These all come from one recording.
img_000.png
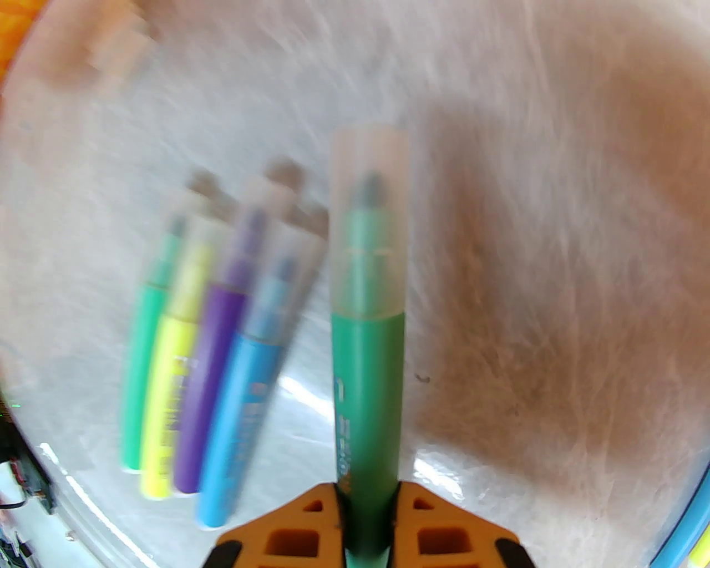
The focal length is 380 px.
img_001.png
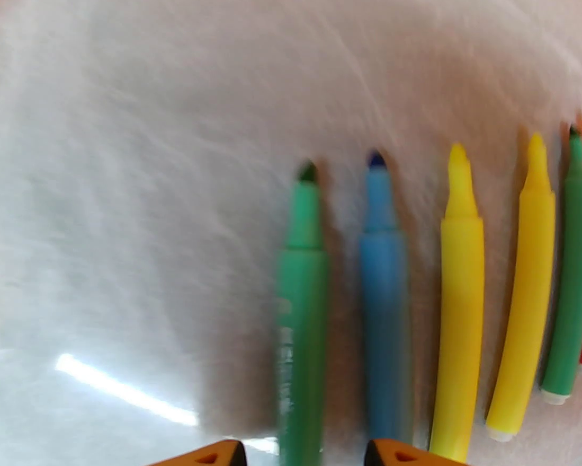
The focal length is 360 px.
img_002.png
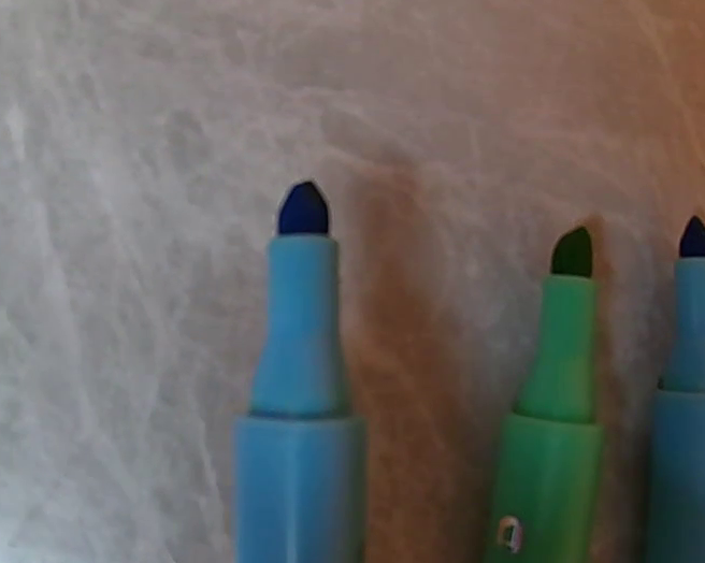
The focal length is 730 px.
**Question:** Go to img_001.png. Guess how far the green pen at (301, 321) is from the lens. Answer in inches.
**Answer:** 3.8

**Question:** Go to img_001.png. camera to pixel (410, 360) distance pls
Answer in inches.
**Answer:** 3.9

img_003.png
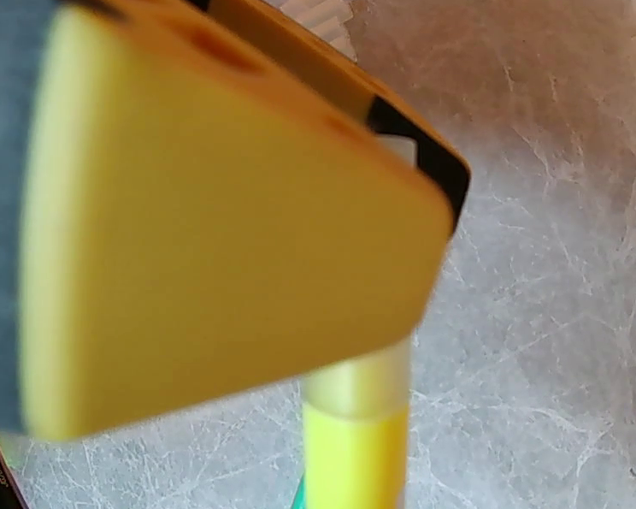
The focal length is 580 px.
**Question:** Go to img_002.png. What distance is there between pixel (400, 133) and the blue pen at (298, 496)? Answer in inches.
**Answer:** 2.2

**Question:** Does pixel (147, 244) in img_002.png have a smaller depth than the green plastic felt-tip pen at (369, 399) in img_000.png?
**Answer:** Nope.

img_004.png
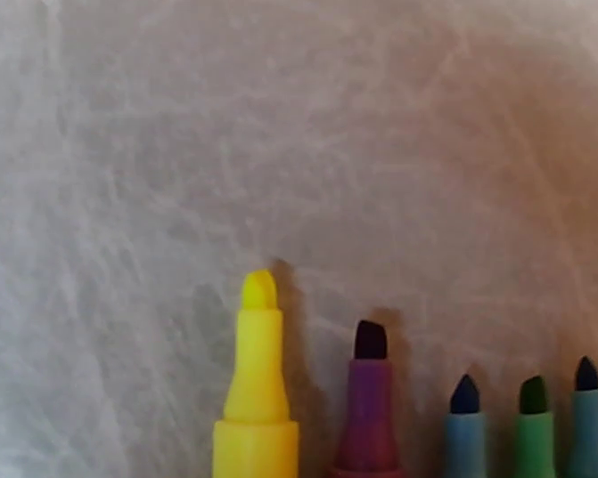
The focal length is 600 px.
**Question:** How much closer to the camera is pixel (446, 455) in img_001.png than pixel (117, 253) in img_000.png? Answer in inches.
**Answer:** 1.6

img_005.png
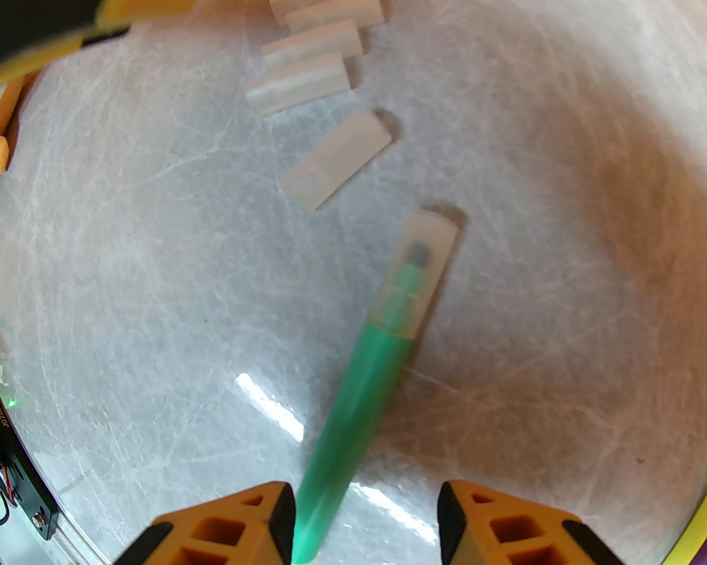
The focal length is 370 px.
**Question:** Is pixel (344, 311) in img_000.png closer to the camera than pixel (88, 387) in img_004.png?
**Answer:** Yep.

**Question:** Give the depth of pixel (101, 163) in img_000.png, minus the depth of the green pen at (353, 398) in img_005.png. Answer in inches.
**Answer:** 1.1

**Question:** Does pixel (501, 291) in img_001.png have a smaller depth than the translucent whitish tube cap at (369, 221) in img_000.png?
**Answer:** Nope.

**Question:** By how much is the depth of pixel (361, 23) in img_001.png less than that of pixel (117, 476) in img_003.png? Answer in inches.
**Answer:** 6.4

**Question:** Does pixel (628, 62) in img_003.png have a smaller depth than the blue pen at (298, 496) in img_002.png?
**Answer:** Nope.

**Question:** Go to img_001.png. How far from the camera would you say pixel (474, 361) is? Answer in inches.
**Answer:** 3.9

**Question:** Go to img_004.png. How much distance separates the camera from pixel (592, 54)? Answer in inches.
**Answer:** 5.5

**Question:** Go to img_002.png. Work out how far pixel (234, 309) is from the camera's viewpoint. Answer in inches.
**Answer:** 3.9

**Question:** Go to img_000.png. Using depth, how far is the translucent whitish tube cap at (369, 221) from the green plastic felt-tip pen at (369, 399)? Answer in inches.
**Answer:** 1.4

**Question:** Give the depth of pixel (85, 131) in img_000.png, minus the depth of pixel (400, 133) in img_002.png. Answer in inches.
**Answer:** 1.4

